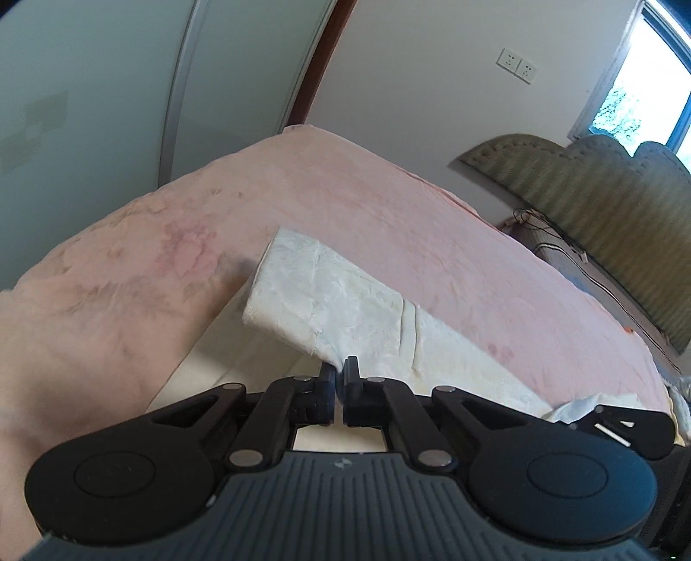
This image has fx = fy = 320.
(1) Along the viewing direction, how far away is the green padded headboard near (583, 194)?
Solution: 1.134 m.
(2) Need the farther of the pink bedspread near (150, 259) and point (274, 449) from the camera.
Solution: The pink bedspread near (150, 259).
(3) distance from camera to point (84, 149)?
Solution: 0.435 m.
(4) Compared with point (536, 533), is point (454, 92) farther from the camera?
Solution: Yep.
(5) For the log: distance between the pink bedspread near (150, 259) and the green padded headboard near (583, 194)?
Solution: 1.620 m.
